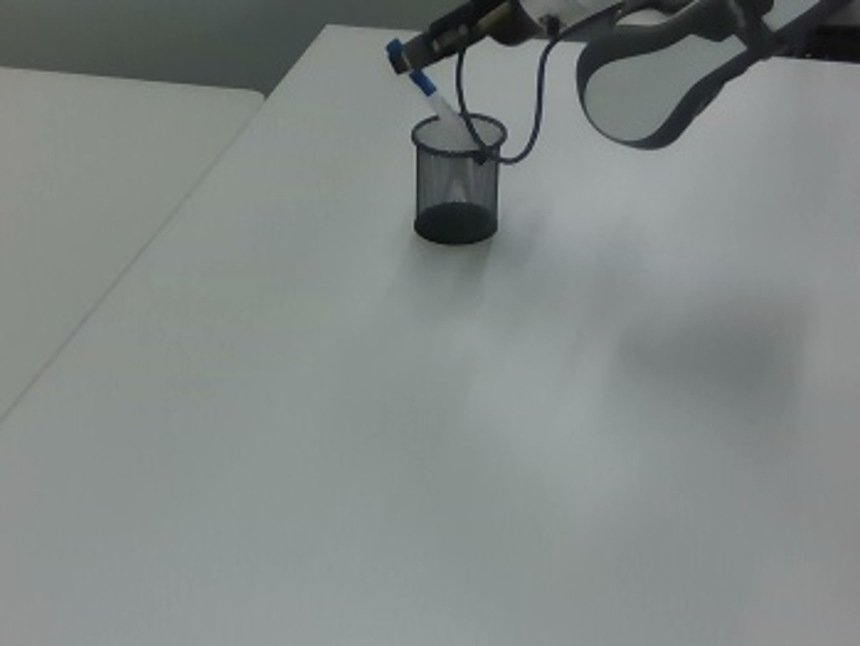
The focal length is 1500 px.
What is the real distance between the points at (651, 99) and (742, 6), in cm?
9.8
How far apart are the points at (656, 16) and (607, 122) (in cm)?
8.6
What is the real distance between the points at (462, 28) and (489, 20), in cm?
3.1
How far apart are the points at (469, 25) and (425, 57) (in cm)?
4.8
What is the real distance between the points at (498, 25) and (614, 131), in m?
0.179
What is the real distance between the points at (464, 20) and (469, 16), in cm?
0.7
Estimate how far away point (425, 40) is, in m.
1.313
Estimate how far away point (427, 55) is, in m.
1.324
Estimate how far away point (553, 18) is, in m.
1.247
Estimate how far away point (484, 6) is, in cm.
128.6
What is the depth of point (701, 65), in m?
1.102
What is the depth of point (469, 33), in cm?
130.9
